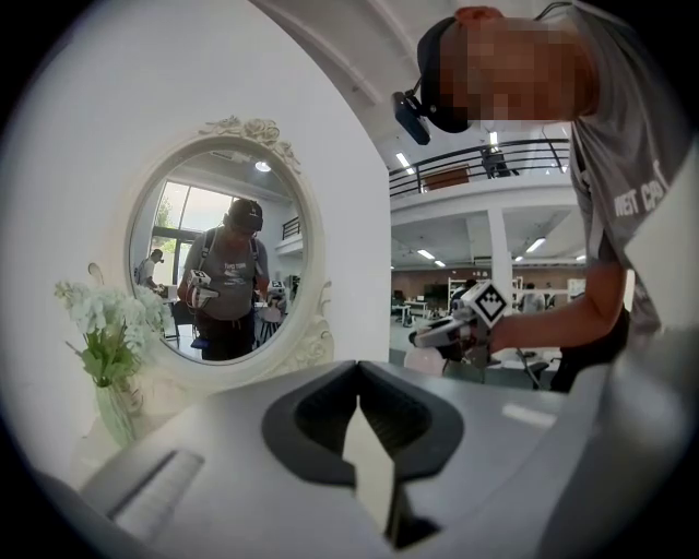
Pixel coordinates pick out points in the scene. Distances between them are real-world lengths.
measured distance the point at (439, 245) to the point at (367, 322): 4.577 m
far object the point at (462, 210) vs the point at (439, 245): the point at (439, 245)
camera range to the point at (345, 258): 0.665 m
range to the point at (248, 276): 0.407 m
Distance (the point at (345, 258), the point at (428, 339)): 0.458 m
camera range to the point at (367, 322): 0.810 m
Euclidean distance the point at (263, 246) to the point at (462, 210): 2.938 m
